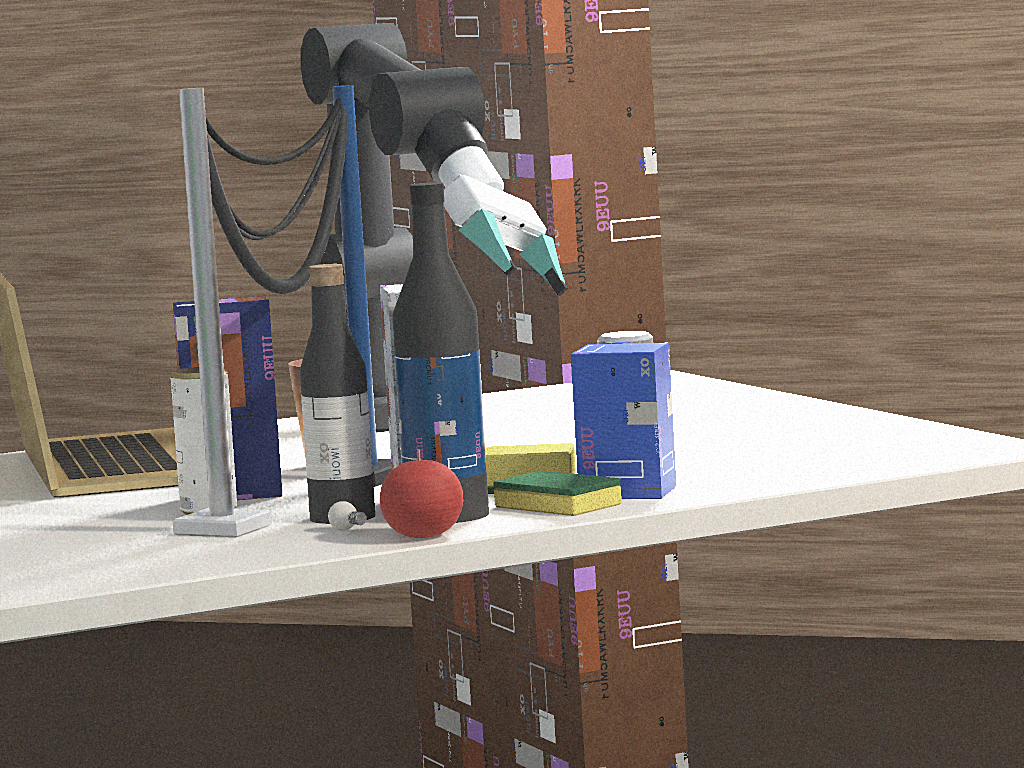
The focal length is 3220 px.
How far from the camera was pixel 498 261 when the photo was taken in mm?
3062

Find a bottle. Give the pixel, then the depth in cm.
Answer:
(439, 358), 285.1 cm

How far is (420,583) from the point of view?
5.422 metres

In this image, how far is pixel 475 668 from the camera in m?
5.254

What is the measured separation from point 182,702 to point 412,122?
3.249 metres

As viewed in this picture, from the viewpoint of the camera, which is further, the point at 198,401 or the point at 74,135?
the point at 74,135

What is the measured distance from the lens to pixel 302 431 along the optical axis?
126.28 inches

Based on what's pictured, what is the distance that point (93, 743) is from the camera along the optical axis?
594.9 cm

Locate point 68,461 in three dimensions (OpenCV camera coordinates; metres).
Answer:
(-0.452, 0.079, 3.279)

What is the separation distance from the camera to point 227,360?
119.71 inches

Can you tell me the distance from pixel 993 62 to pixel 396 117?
10.572 feet

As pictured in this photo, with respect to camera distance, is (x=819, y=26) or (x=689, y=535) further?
(x=819, y=26)

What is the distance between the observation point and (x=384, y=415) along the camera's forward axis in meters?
3.435

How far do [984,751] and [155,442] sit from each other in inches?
99.02

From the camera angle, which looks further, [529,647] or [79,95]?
[79,95]

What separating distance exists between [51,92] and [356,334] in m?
3.953

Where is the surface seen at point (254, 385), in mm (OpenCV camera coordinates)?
(-244, 1, 3048)

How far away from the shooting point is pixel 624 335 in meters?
3.056
